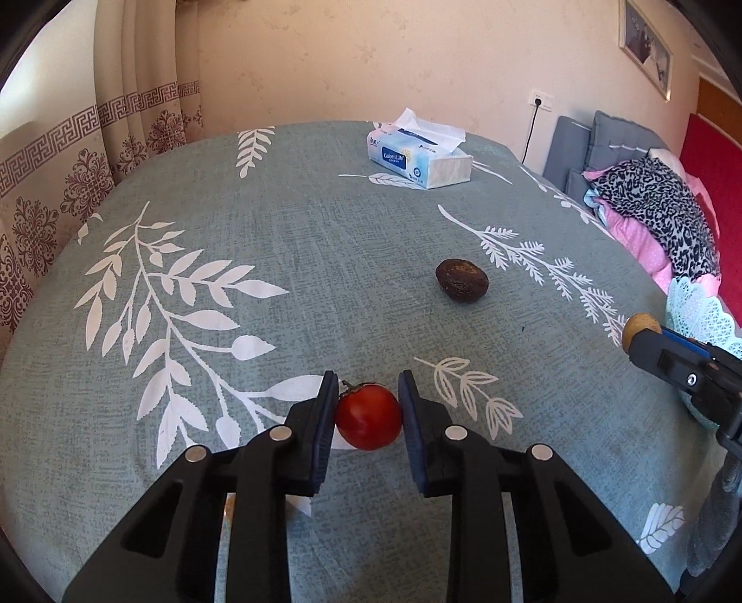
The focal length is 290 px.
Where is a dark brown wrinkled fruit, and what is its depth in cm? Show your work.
Pixel: (462, 281)
Opposite edges: (443, 261), (480, 298)
Apparent size = √((480 - 443)² + (298 - 261)²) = 52 px
True size ≈ 3.8 cm
Distance = focal length · true size / apparent size = 290 · 3.8 / 52 = 21.2 cm
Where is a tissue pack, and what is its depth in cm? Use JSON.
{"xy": [420, 158], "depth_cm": 30.5}
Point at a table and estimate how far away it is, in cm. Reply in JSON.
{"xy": [278, 232], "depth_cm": 24.7}
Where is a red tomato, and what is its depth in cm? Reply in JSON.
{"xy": [369, 415], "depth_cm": 10.4}
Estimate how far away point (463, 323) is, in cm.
19.5
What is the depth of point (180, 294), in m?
0.19
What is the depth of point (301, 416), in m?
0.09
